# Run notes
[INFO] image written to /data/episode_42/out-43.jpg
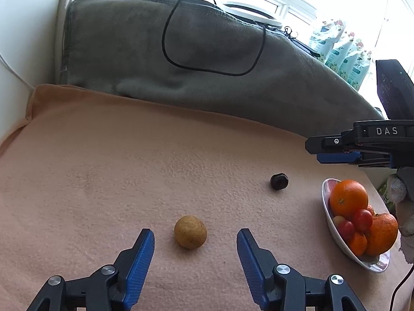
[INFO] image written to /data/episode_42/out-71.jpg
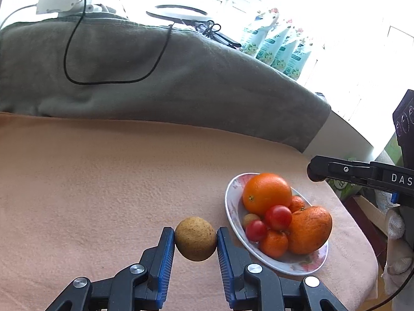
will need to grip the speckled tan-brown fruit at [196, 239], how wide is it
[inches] 1.1 inches
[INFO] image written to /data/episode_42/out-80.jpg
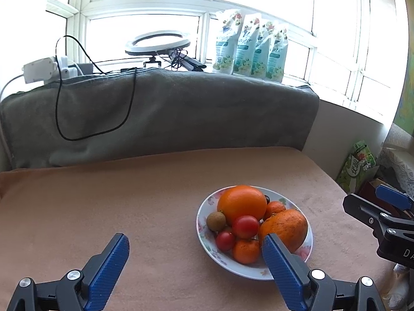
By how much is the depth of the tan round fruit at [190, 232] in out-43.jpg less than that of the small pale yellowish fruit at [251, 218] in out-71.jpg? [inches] 3.1 inches
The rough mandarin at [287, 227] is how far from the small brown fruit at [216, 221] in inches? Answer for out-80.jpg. 3.6 inches
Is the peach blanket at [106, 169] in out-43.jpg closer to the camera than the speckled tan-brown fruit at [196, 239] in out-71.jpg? No
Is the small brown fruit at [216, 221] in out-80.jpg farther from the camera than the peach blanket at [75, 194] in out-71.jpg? Yes
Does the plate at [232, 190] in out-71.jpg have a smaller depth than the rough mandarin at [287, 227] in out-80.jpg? No
